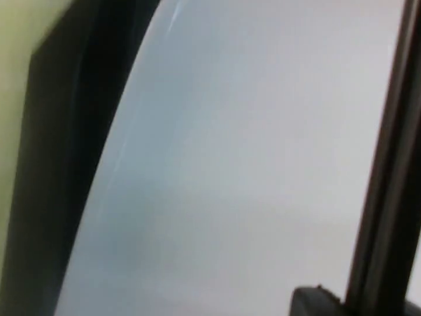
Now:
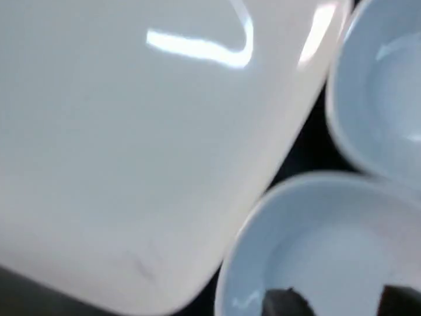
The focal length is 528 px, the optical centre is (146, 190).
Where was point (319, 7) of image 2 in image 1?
out of view
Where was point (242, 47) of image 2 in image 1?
out of view
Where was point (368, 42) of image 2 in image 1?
out of view
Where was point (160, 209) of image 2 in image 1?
out of view
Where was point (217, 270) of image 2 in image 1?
out of view
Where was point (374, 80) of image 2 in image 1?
out of view
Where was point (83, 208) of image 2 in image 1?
out of view
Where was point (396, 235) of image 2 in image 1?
out of view
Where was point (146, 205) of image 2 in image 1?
out of view
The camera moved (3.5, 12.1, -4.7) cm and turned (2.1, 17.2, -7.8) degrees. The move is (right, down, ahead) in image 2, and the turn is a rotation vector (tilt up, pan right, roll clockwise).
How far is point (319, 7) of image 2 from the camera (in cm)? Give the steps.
In image 1: out of view, so can't triangulate
Estimated depth ≈ 30.3 cm
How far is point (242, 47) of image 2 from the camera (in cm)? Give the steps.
In image 1: out of view, so can't triangulate
Estimated depth ≈ 30.8 cm
